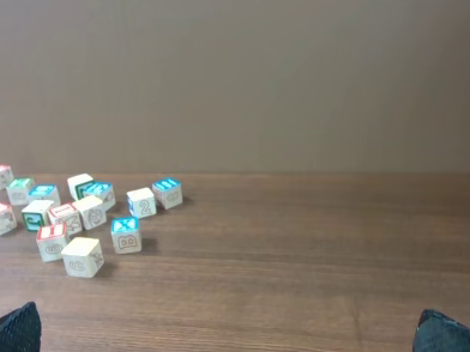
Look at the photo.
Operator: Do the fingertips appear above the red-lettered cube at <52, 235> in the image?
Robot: No.
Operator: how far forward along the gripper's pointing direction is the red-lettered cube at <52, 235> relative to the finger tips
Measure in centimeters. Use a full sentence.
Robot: The forward offset of the red-lettered cube at <52, 235> from the gripper's fingertips along the gripper's axis is 30.0 centimeters.
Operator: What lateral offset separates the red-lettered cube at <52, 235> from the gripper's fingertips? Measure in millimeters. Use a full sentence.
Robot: The lateral move that lines the hand up with the red-lettered cube at <52, 235> is 200 millimeters left.
